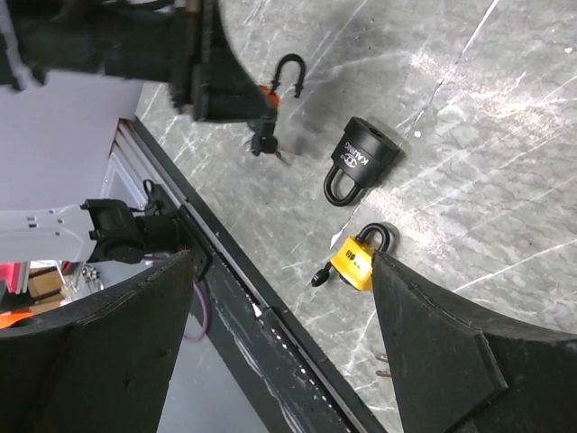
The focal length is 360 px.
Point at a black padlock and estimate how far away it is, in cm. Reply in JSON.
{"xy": [365, 151], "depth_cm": 33.5}
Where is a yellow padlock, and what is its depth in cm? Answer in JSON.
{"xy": [352, 262], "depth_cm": 34.9}
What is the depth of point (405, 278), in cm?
11.0
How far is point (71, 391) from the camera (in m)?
0.07
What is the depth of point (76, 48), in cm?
26.0
